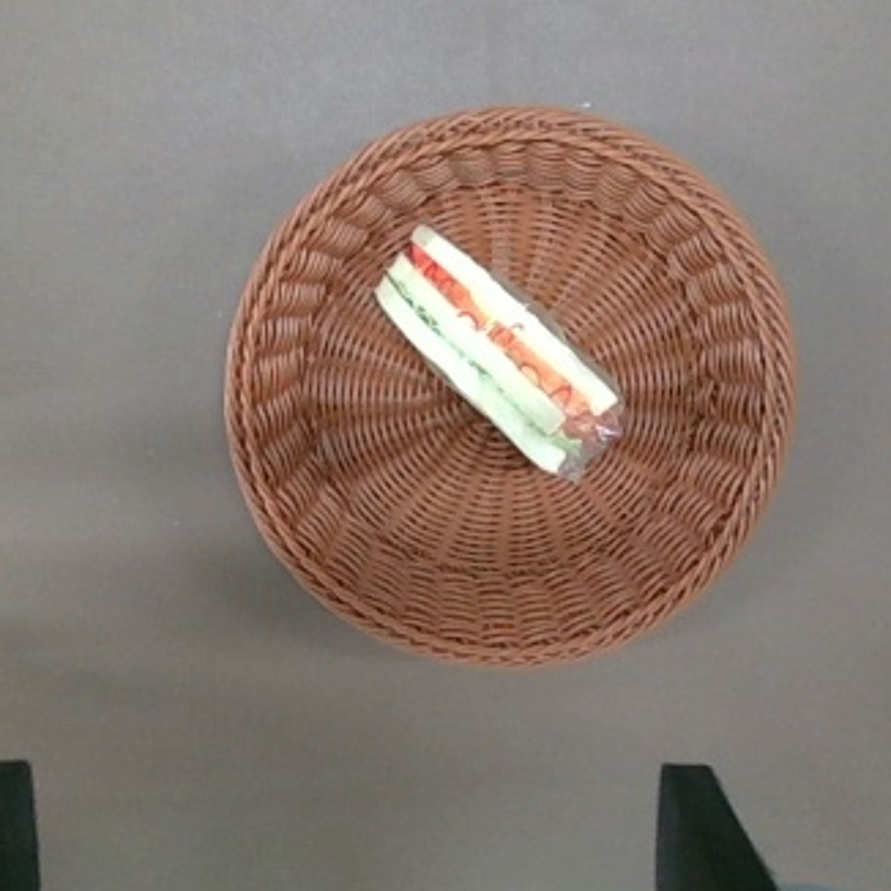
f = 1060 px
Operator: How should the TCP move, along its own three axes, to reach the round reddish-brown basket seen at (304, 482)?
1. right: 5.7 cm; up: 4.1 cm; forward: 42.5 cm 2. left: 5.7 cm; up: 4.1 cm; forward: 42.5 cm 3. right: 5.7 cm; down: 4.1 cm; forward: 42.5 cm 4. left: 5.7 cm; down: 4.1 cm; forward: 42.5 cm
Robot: 4
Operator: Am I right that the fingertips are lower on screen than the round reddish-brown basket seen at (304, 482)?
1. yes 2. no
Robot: 1
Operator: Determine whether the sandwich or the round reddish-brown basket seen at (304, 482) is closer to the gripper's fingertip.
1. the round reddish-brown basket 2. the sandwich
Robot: 2
